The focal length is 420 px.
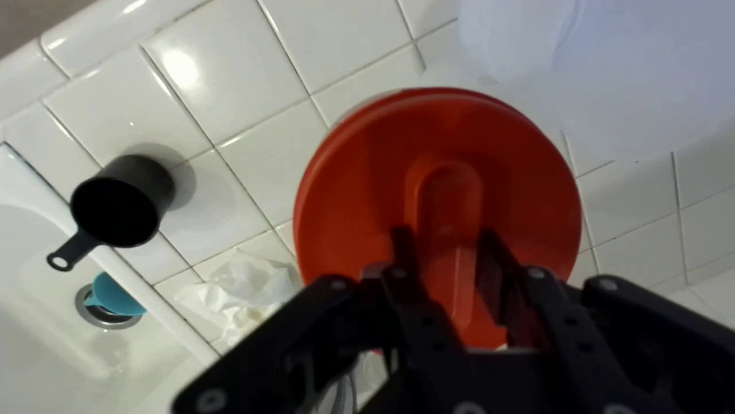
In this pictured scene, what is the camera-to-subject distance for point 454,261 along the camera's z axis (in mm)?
164

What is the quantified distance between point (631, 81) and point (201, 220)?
48.2 cm

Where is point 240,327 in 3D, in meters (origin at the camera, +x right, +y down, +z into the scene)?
(-0.155, 0.144, 0.508)

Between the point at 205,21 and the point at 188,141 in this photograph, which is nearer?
the point at 205,21

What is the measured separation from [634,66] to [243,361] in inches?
19.09

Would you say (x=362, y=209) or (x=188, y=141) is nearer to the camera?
(x=362, y=209)

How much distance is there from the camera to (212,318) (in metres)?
0.53

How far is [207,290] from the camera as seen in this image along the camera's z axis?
0.46 m

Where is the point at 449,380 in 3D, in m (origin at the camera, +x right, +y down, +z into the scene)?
(0.014, 0.031, 0.077)

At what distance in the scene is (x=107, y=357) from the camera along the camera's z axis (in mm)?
815

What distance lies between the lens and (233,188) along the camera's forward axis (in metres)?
0.45

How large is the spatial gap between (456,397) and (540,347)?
37mm

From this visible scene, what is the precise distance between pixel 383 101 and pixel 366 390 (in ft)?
1.88

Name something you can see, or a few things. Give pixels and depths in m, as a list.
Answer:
- lid (367, 190): 0.164 m
- sink (34, 357): 0.746 m
- worktop (258, 146): 0.433 m

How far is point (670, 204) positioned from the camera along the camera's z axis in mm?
521

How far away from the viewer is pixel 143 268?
1.609ft

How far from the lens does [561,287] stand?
12.1 cm
